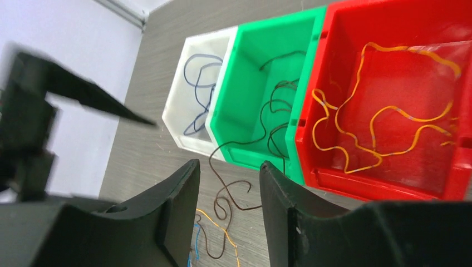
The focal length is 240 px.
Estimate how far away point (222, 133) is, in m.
0.31
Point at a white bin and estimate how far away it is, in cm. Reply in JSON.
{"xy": [212, 44], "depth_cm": 36.6}
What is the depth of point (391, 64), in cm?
25.4
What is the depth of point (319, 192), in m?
0.28
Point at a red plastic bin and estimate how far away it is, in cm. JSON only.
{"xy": [407, 82], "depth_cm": 24.2}
